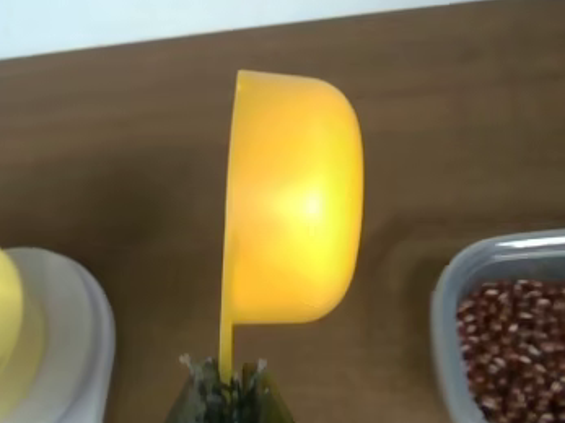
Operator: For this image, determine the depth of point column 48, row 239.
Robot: 41.5 cm
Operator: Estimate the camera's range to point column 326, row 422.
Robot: 31.9 cm
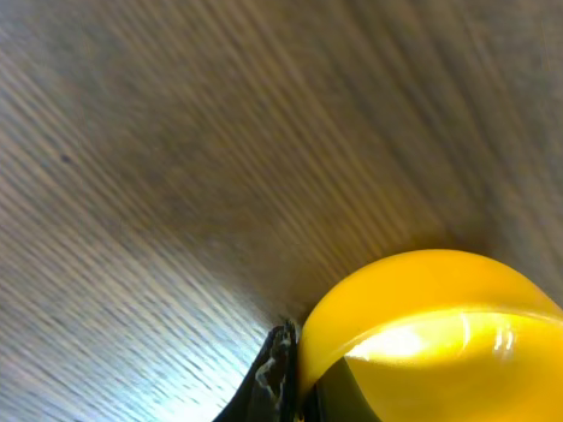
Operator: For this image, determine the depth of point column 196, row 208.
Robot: 9.0 cm
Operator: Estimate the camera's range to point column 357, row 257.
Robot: 9.9 cm
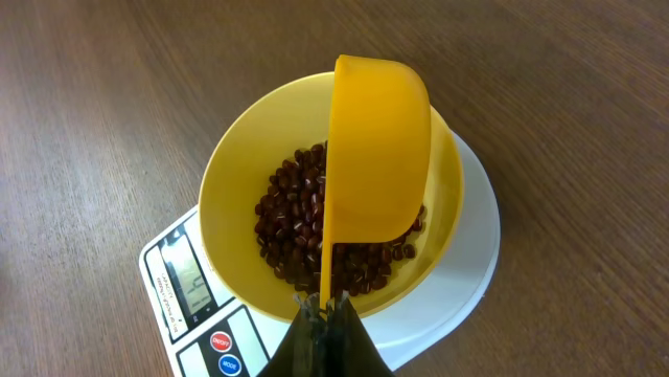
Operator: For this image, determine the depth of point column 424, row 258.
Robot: 15.3 cm
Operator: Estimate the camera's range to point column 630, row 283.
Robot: 18.2 cm
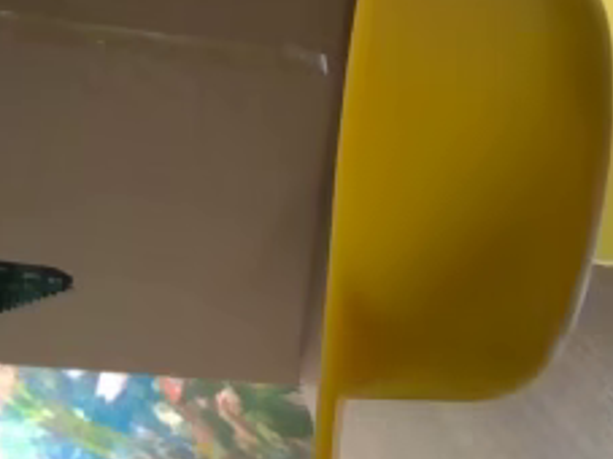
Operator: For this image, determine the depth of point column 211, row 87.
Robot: 99.7 cm
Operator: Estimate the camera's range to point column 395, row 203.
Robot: 10.3 cm
